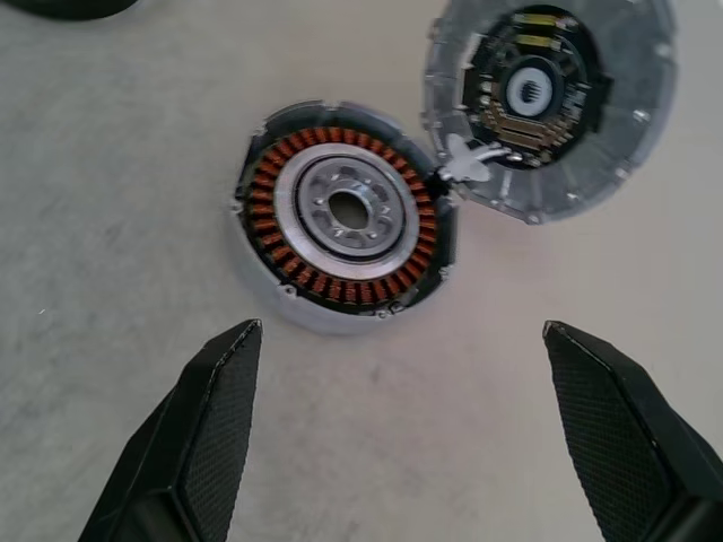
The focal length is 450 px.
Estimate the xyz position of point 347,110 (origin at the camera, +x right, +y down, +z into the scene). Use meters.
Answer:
(-0.004, -0.068, 0.189)

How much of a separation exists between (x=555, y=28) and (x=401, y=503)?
175mm

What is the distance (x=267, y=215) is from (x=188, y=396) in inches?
3.76

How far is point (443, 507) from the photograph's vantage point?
0.161 m

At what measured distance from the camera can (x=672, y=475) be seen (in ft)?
0.201

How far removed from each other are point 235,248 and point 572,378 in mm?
127

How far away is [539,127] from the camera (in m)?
0.167

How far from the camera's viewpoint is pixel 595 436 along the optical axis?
0.264 ft

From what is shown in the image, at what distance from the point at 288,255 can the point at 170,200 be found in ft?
0.168

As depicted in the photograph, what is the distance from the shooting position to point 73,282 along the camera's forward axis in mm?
145

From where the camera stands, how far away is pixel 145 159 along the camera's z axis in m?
0.169

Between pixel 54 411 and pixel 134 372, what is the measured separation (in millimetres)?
24

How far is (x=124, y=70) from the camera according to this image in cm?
17.8

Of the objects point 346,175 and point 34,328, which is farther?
point 346,175

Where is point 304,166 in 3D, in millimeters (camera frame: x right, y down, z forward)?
(-20, -40, 170)

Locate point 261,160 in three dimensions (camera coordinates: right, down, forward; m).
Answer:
(-0.035, -0.041, 0.166)

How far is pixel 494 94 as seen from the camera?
0.174 m

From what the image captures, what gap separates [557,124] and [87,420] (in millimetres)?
186

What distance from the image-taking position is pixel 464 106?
0.183m
